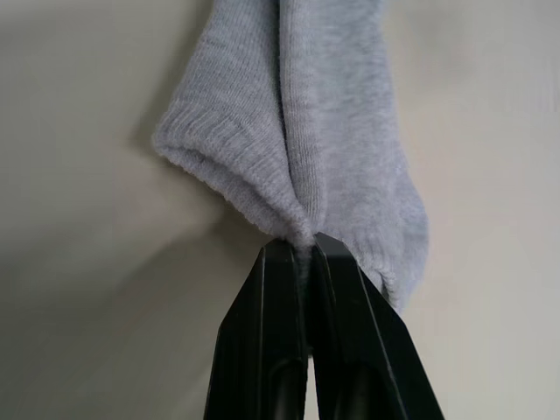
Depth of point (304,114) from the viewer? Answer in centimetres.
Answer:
Approximately 10.5 cm.
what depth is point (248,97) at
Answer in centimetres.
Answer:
9.7 cm.
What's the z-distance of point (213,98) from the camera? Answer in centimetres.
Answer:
Its depth is about 9.4 cm.
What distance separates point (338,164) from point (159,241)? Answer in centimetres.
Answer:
That's roughly 6.2 cm.
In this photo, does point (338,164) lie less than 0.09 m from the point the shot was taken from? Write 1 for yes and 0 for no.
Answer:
0
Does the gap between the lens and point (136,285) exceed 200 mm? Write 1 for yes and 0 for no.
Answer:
0
